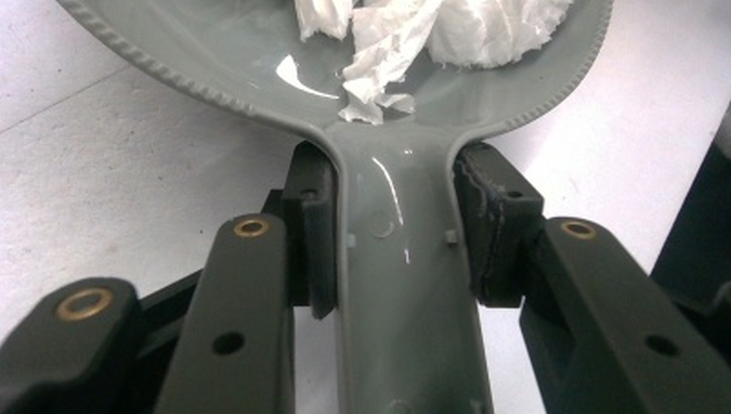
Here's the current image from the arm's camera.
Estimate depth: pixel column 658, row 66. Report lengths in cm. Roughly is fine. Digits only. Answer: 22
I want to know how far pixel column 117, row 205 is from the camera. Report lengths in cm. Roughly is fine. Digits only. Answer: 12
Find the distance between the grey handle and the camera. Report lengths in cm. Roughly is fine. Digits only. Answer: 8
